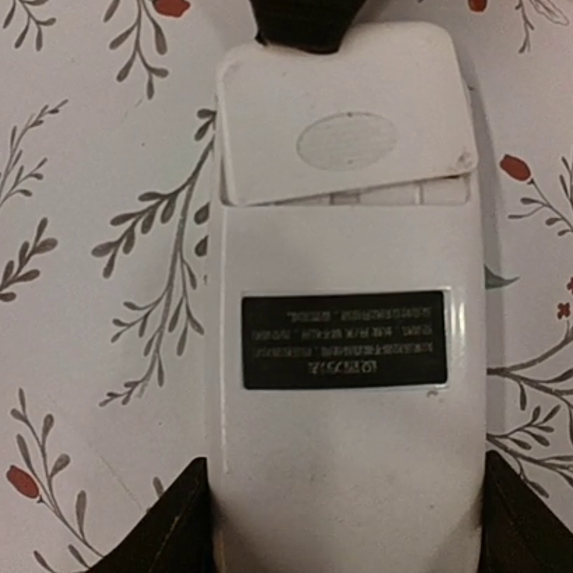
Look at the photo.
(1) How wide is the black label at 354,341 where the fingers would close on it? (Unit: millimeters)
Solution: 17 millimeters
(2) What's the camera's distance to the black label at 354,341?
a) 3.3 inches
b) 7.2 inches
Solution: a
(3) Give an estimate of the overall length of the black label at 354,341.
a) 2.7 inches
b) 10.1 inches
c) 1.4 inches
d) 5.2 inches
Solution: c
